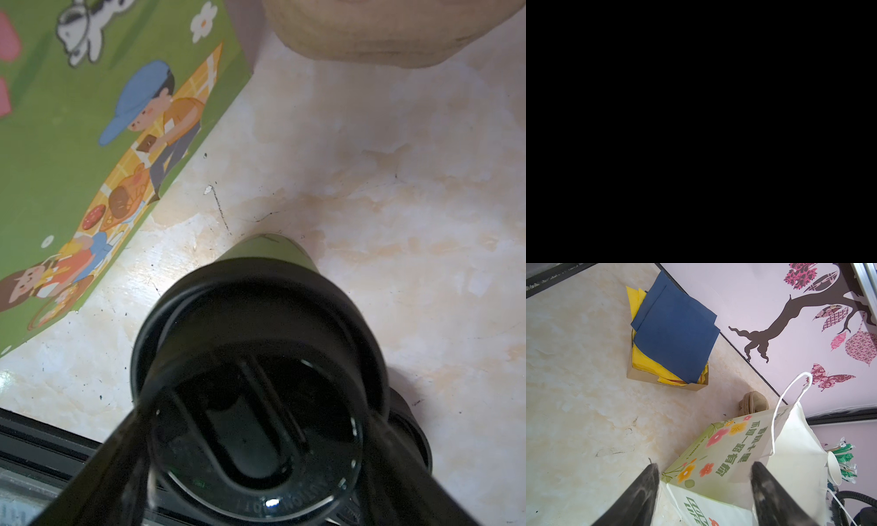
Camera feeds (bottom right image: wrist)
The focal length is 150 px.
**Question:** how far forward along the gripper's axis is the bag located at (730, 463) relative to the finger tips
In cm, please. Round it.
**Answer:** 9 cm ahead.

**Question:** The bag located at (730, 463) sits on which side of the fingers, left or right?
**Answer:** Right, judging by the image.

